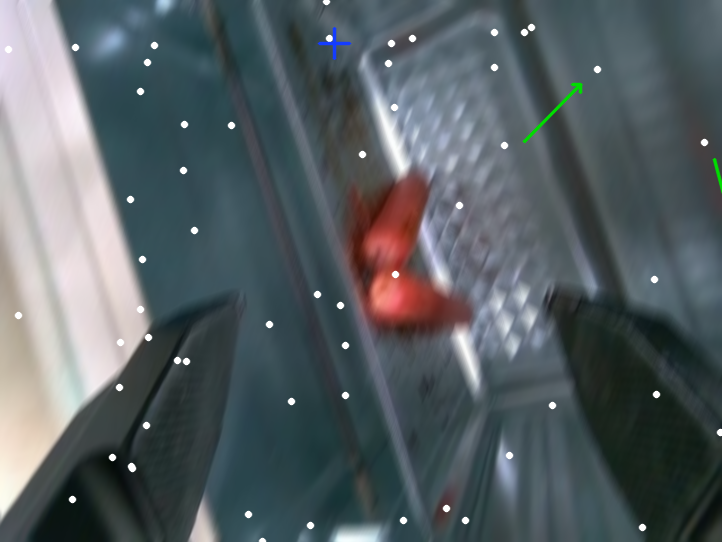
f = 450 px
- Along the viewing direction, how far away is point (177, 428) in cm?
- 6.7 cm
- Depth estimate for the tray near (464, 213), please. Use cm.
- 35.5 cm
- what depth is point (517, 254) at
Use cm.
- 34.4 cm
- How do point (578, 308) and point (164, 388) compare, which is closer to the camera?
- point (164, 388)
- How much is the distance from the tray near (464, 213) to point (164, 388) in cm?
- 31.9 cm
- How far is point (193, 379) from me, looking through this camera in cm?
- 7.4 cm
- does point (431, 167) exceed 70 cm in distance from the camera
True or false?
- false
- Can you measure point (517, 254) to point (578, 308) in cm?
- 26.9 cm
